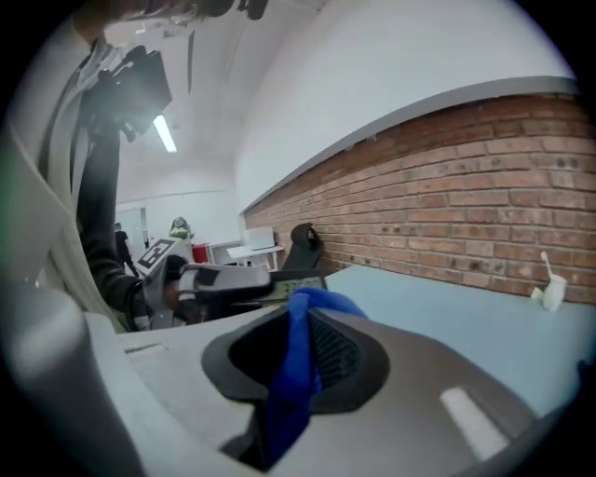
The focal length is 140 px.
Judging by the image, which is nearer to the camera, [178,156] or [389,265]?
[389,265]

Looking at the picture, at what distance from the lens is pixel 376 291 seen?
19.27 inches

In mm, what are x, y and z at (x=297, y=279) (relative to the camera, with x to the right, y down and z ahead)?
(-1, 51, 172)

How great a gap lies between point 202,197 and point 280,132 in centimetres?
294.4

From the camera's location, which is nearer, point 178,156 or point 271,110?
point 271,110

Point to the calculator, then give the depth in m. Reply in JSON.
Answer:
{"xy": [291, 284], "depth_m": 0.164}

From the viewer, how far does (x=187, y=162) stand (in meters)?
2.713

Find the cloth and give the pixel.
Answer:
(296, 374)

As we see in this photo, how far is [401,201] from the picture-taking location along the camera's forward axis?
53.1 cm

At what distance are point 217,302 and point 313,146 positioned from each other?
88.9cm

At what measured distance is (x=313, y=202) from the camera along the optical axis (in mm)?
1061

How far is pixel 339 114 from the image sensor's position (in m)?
0.544

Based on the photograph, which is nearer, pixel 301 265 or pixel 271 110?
pixel 301 265

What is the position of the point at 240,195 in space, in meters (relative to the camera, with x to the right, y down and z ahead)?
(-1.171, -0.876, 2.665)

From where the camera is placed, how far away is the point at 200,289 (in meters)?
0.125

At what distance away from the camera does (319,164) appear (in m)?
0.928

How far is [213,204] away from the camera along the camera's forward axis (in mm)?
3104

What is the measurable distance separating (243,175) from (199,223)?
68.83 inches

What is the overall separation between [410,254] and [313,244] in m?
0.543
